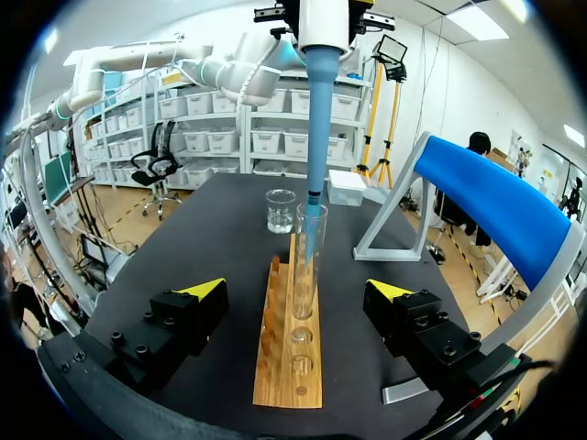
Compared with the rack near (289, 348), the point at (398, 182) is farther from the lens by 5.9 inches.
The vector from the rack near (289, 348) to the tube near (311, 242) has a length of 4.3 inches.
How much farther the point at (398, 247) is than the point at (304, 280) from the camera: 10.6 inches.
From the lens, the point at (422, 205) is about 12.8 inches away.
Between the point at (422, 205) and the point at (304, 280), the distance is 12.1 inches.
